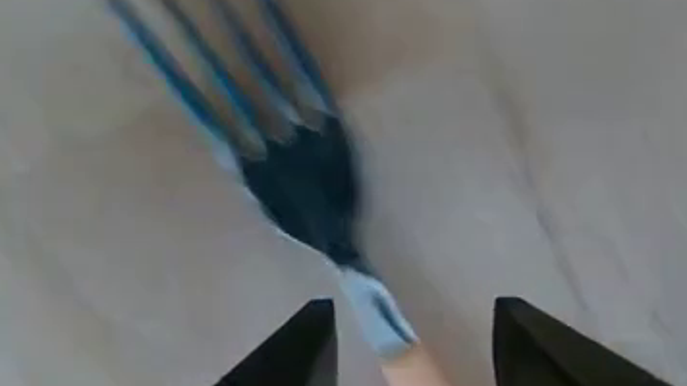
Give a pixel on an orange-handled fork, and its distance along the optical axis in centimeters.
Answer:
[311, 195], 11.8 centimeters

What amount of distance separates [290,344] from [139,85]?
0.056 m

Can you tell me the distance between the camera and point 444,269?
0.129m

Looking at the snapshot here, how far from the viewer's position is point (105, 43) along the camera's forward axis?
10.8 cm

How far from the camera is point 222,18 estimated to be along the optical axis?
0.108 m

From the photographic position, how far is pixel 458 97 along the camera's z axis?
117mm

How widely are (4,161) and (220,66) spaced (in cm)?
4.3

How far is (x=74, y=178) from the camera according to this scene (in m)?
0.116

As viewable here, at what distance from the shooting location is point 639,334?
139mm

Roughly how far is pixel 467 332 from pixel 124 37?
0.294 feet

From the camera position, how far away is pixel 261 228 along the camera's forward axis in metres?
0.122

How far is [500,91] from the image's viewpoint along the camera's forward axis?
0.117 metres

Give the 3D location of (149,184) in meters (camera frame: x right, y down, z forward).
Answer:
(-0.036, -0.002, 0.118)

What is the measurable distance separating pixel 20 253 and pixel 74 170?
0.068 ft

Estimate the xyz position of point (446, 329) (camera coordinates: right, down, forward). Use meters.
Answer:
(0.022, 0.029, 0.134)
